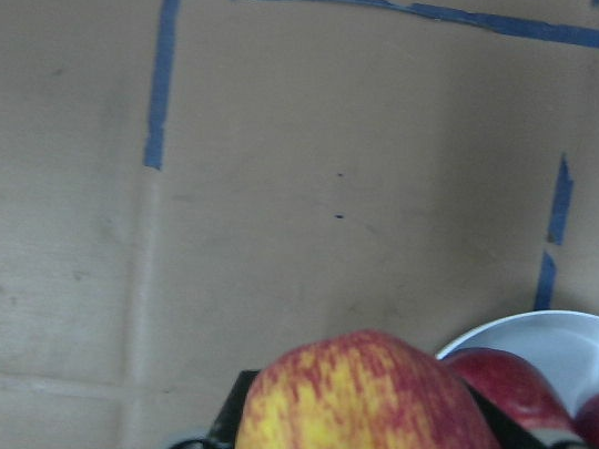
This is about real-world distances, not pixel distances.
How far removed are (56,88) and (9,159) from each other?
0.157 feet

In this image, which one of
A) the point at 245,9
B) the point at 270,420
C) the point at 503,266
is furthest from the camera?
the point at 503,266

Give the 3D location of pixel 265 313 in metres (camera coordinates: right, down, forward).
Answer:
(-0.020, 0.052, 0.305)

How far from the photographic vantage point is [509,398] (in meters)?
0.243

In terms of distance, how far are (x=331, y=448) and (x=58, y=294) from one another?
24.7 cm

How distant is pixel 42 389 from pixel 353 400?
0.872 feet

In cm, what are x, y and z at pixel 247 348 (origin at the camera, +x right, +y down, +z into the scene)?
(-3.0, 7.4, 30.8)

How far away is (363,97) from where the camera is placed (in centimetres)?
28.8

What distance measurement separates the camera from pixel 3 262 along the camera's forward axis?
0.299 metres

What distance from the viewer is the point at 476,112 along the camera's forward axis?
0.289m

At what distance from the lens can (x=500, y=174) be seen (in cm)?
29.5

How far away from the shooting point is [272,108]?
0.288 m

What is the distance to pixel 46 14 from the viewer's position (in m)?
0.279

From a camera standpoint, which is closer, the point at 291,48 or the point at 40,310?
the point at 291,48

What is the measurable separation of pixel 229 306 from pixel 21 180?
0.448 ft

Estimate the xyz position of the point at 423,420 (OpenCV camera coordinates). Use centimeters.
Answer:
(2.6, 4.0, 10.6)

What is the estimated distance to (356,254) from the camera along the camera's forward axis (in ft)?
0.987

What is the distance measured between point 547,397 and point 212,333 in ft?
0.598

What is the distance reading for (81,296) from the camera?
302mm

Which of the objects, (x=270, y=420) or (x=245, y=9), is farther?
(x=245, y=9)

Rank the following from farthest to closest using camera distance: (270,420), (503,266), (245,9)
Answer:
1. (503,266)
2. (245,9)
3. (270,420)

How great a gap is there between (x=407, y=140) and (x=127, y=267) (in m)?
0.178

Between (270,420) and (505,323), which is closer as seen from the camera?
(270,420)
